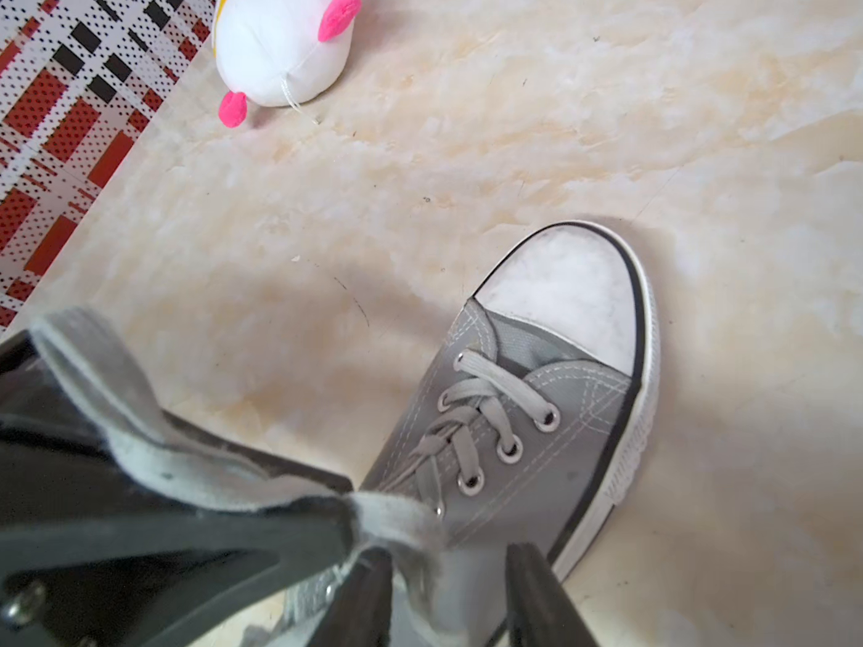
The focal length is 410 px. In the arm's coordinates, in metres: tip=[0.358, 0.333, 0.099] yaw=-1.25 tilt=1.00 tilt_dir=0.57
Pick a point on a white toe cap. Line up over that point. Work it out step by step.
White toe cap: at (560, 285)
Going straight down, the gripper lands at: (493, 579)
Gap right in the picture ≈ 0.032 m
Gap up in the picture ≈ 0.097 m
Picture right, in the arm's axes = (cos(yaw), sin(yaw)) = (cos(-1.25), sin(-1.25)) = (0.315, -0.949)
Picture up, in the arm's axes = (-sin(yaw), cos(yaw)) = (0.949, 0.315)
Move = gap right · picture right + gap up · picture up = 0.032 · (0.315, -0.949) + 0.097 · (0.949, 0.315) = (0.102, 0.000) m
New position = tip + move = (0.358, 0.333) + (0.102, 0.000) = (0.460, 0.333) m
Distance to move = √(0.102² + 0.000²) = 0.102 m
Lined up before the move (within 0.02 m)? 0.102 ≥ 0.02, so no
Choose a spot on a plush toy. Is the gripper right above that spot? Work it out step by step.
Plush toy: at (285, 21)
Going straight down, the gripper lands at: (493, 579)
Gap right in the picture ≈ -0.123 m
Gap up in the picture ≈ 0.319 m
Picture right, in the arm's axes = (cos(yaw), sin(yaw)) = (cos(-1.25), sin(-1.25)) = (0.315, -0.949)
Picture up, in the arm's axes = (-sin(yaw), cos(yaw)) = (0.949, 0.315)
Move = gap right · picture right + gap up · picture up = -0.123 · (0.315, -0.949) + 0.319 · (0.949, 0.315) = (0.264, 0.217) m
New position = tip + move = (0.358, 0.333) + (0.264, 0.217) = (0.622, 0.550) m
Distance to move = √(0.264² + 0.217²) = 0.342 m
Lined up (within 0.02 m)? 0.342 ≥ 0.02, so no
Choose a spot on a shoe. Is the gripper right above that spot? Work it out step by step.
Shoe: at (515, 445)
Going straight down, the gripper lands at: (493, 579)
Gap right in the picture ≈ 0.010 m
Gap up in the picture ≈ 0.039 m
Picture right, in the arm's axes = (cos(yaw), sin(yaw)) = (cos(-1.25), sin(-1.25)) = (0.315, -0.949)
Picture up, in the arm's axes = (-sin(yaw), cos(yaw)) = (0.949, 0.315)
Move = gap right · picture right + gap up · picture up = 0.010 · (0.315, -0.949) + 0.039 · (0.949, 0.315) = (0.040, 0.003) m
New position = tip + move = (0.358, 0.333) + (0.040, 0.003) = (0.398, 0.336) m
Distance to move = √(0.040² + 0.003²) = 0.040 m
Lined up (within 0.02 m)? 0.040 ≥ 0.02, so no
